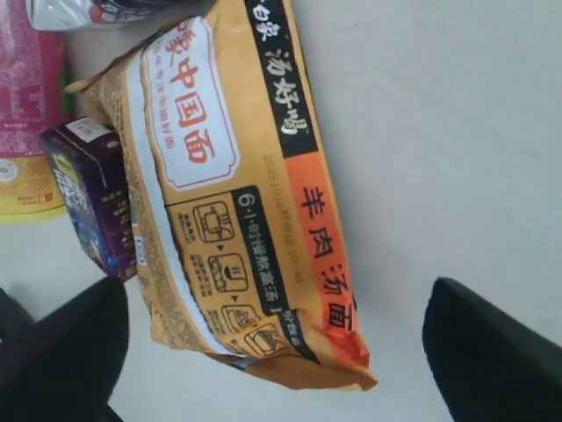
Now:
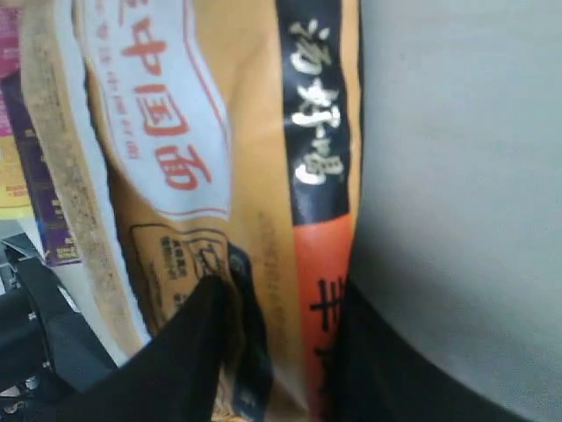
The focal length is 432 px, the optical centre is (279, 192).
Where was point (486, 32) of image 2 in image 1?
[346, 92]
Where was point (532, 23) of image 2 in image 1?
[361, 88]
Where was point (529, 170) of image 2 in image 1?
[367, 151]
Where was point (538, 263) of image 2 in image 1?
[375, 194]
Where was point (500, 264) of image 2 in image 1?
[361, 198]
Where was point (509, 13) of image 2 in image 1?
[353, 84]
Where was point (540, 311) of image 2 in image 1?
[378, 218]
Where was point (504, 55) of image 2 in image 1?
[353, 102]
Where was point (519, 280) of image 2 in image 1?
[369, 204]
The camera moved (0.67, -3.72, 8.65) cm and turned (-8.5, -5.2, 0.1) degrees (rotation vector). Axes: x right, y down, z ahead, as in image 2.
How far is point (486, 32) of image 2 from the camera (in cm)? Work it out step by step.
Match in image 1: (346, 92)
Lens distortion: small
Corrected for the turn = (346, 92) rotated by (8.5, 5.2, -0.1) degrees = (391, 19)
Disparity in x = 391 - 486 = -95 px
Pixels from centre = 391 - 279 = 112 px
Depth = (focal length · move right - pixels from centre · move ahead) / disparity = (432 · 0.67 - 112 · 8.65) / (-95) = (289.44 - 968.8) / (-95) = -679.36 / (-95) = 7.2 cm
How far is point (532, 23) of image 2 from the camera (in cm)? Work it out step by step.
Match in image 1: (361, 88)
Lens distortion: small
Corrected for the turn = (361, 88) rotated by (8.5, 5.2, -0.1) degrees = (407, 14)
Disparity in x = 407 - 532 = -125 px
Pixels from centre = 407 - 279 = 128 px
Depth = (focal length · move right - pixels from centre · move ahead) / disparity = (432 · 0.67 - 128 · 8.65) / (-125) = (289.44 - 1107.2) / (-125) = -817.76 / (-125) = 6.5 cm
